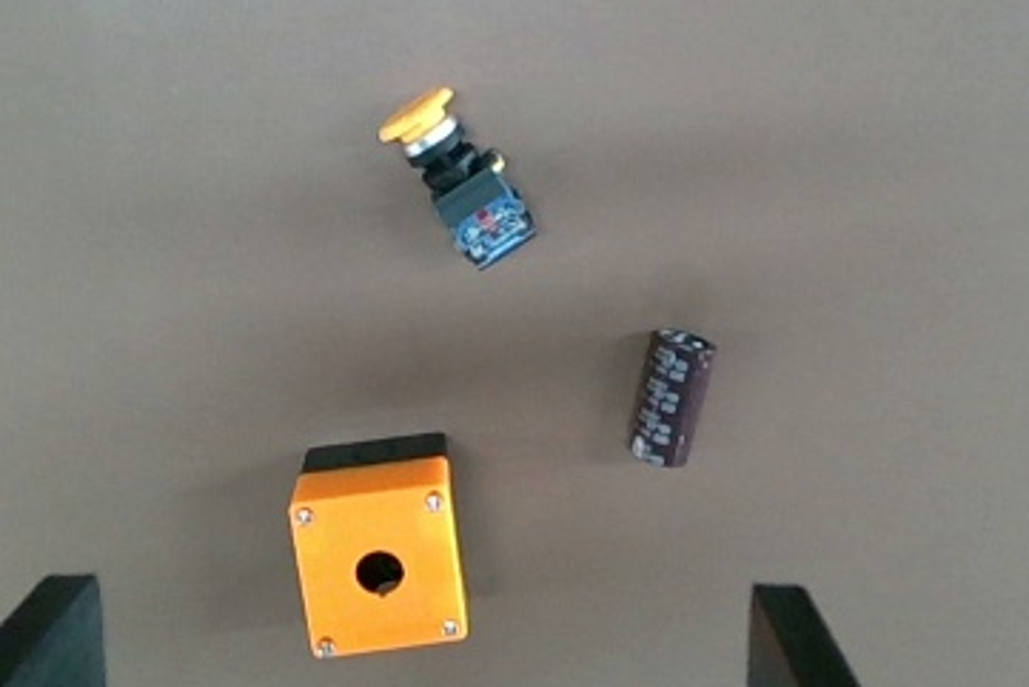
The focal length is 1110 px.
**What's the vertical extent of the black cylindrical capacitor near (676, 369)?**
approx. 2.9cm

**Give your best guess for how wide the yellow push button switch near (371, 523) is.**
approx. 7.1cm

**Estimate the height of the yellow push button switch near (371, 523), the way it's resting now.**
approx. 6.3cm

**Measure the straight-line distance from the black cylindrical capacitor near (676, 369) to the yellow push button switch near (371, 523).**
approx. 15.8cm

